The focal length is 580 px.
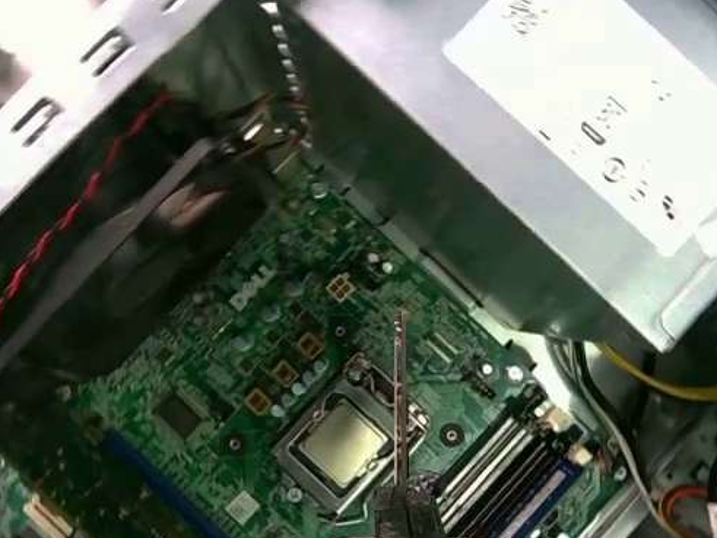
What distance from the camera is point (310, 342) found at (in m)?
0.281

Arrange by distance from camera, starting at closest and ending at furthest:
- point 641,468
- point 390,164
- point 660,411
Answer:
point 390,164 < point 641,468 < point 660,411

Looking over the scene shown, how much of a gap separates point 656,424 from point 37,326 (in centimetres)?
28.8

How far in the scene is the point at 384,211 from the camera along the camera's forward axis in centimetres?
29.0

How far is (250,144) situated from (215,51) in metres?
0.058

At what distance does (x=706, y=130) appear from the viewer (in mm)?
149

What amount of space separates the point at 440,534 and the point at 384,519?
0.016 m

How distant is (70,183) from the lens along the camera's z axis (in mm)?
141

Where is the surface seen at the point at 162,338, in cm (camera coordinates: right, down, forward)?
(-9.6, 3.4, 28.6)

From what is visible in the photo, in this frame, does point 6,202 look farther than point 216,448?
No

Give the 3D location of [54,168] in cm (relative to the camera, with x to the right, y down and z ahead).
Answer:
(-7.3, -2.4, 13.9)

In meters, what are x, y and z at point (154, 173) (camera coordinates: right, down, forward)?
(-0.052, -0.024, 0.148)

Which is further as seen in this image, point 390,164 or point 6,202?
point 390,164

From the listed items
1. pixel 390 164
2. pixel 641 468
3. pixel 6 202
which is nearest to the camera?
pixel 6 202

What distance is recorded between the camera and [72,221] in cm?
14.1

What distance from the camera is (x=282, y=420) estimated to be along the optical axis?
28.3 cm

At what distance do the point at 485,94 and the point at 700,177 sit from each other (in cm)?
6.0

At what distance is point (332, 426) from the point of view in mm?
277

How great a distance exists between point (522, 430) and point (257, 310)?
14.2 centimetres

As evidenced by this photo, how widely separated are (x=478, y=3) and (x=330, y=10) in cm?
3.8

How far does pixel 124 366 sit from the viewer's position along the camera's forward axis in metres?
0.283

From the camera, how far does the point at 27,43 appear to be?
0.987ft

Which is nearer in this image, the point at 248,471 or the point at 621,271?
the point at 621,271
